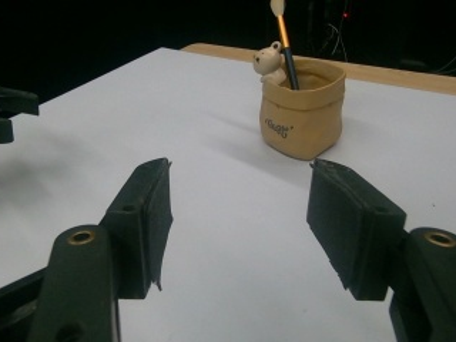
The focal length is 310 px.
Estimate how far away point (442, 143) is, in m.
0.298
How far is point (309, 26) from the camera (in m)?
1.645
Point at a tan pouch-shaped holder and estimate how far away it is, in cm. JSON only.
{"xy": [301, 113], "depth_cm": 27.8}
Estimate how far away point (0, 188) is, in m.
0.366
